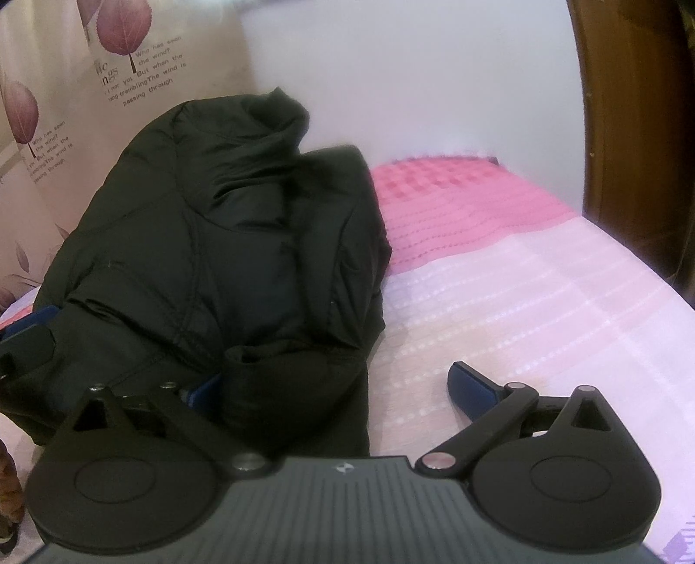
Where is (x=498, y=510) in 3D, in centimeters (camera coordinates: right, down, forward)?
(2.5, 3.6, 4.0)

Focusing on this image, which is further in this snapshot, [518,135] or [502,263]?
[518,135]

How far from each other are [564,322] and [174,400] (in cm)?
20.7

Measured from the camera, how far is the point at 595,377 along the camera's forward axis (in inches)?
5.32

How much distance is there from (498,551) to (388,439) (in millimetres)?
111

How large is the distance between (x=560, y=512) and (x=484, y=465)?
0.75 inches

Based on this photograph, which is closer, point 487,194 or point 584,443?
point 584,443

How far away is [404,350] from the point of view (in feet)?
0.59

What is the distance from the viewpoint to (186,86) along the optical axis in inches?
14.94

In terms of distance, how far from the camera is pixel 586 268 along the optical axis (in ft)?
0.67

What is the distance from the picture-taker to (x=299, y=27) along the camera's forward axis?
0.37 meters

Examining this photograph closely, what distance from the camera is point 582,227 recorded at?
24.9 centimetres

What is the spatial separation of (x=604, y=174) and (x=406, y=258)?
0.64 m

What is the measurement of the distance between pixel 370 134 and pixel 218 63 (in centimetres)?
27.7

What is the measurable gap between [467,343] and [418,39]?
1.618ft

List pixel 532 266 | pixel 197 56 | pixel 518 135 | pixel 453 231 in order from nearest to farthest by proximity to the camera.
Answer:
pixel 532 266 < pixel 453 231 < pixel 197 56 < pixel 518 135

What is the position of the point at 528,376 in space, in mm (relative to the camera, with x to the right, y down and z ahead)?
(94, 44, 148)

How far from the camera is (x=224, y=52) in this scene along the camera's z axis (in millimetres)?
365

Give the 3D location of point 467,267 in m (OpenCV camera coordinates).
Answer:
(0.088, -0.019, 0.231)

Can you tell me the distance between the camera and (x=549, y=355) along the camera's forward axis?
0.509ft

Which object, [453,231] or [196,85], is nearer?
[453,231]

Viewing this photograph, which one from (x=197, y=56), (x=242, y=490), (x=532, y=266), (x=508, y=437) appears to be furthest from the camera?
(x=197, y=56)

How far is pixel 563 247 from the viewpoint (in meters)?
0.23
